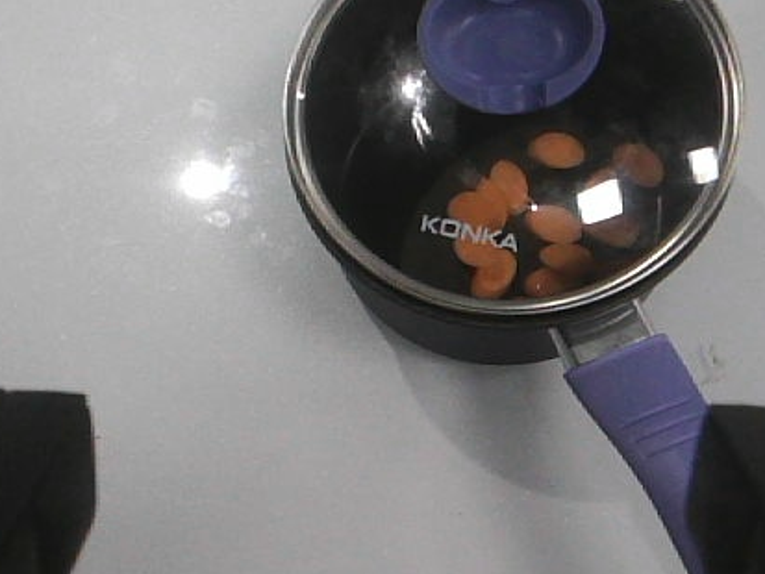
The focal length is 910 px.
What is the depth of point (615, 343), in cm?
32.1
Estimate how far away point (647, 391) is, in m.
0.312
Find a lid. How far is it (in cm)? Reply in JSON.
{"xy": [512, 102], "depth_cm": 29.6}
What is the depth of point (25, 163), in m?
0.465
